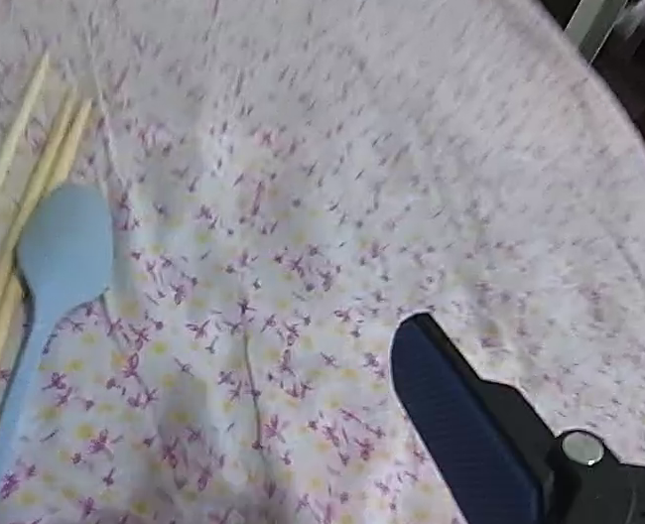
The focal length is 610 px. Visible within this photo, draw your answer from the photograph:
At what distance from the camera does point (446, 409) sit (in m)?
0.100

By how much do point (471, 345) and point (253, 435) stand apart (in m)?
0.100

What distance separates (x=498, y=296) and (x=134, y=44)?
20.9cm

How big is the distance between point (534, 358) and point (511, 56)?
0.237 metres

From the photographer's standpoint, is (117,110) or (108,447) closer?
(108,447)

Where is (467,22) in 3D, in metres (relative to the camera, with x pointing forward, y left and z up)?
(0.410, -0.112, 0.163)

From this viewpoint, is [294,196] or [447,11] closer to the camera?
[294,196]

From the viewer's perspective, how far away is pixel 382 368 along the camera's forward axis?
0.221 meters

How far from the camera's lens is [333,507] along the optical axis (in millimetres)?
185

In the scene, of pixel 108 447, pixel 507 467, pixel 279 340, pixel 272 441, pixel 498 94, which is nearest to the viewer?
pixel 507 467

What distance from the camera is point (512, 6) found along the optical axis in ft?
1.456

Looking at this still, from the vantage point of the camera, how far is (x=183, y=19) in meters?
0.296

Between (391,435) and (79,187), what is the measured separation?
145 mm

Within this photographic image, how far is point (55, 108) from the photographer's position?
232mm

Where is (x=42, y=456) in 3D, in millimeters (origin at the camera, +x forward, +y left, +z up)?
(160, 77, -60)

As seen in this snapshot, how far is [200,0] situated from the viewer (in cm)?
31.3

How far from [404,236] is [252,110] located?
9.0 cm

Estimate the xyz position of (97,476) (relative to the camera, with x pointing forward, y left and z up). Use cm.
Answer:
(16.3, 6.0, -6.5)

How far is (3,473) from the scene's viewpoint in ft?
0.497

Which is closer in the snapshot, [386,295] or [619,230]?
[386,295]

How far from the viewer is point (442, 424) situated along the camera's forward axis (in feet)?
0.333

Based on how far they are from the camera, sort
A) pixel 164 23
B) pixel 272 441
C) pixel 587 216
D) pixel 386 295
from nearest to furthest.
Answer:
pixel 272 441, pixel 386 295, pixel 164 23, pixel 587 216

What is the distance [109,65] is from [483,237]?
19.3 centimetres
